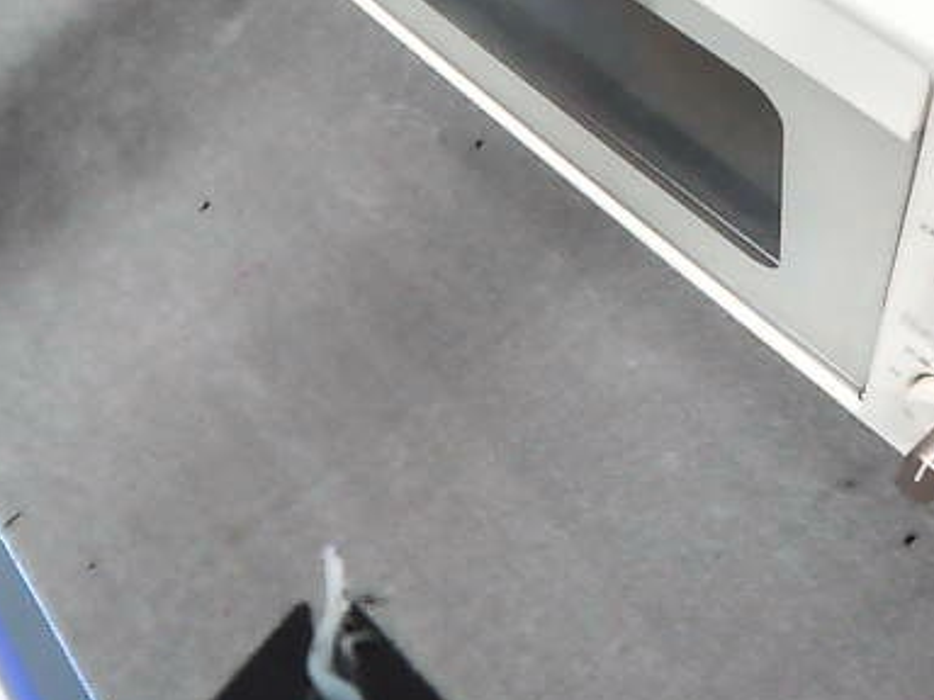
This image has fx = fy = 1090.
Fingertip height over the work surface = 10 inches.
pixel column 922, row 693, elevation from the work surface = 0 inches.
